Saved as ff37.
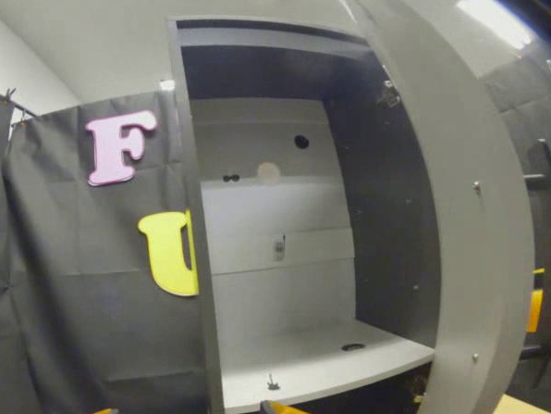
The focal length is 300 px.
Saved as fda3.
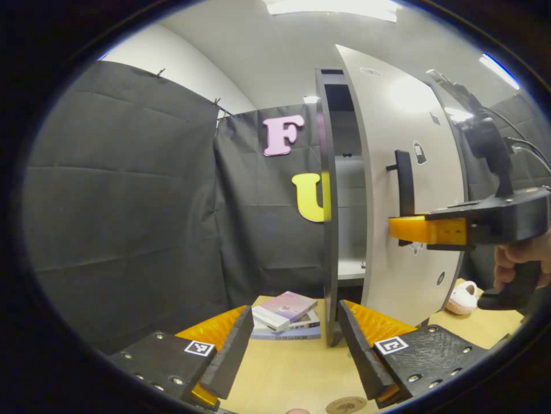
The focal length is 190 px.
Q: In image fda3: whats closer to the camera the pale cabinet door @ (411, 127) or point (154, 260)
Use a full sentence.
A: In the depth comparison of the pale cabinet door @ (411, 127) and point (154, 260), the closer one is the pale cabinet door @ (411, 127).
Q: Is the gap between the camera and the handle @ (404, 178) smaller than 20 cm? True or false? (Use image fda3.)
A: false
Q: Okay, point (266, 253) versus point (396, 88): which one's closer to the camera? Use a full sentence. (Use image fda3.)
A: Comparing how far point (266, 253) and point (396, 88) are from the camera, the nearer is point (396, 88).
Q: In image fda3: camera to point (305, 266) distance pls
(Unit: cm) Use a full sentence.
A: Seen from the camera, point (305, 266) lies at a depth of 110.5 cm.
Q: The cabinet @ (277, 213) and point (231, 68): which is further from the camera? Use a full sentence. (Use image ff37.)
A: Given the cabinet @ (277, 213) and point (231, 68), the farther one from the lens is the cabinet @ (277, 213).
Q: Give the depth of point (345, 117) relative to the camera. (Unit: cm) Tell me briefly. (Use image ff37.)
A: Point (345, 117) sits 69.6 cm from the camera.
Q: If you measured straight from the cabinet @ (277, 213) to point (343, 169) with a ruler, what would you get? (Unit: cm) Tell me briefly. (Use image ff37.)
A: Straight-line distance, the cabinet @ (277, 213) to point (343, 169): 22.3 cm.
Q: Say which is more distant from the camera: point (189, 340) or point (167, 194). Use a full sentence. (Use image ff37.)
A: Between point (167, 194) and point (189, 340), the one that lies farther from the camera is point (167, 194).
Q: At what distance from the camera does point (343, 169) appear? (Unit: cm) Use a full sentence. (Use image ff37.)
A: Seen from the camera, point (343, 169) lies at a depth of 74.7 cm.
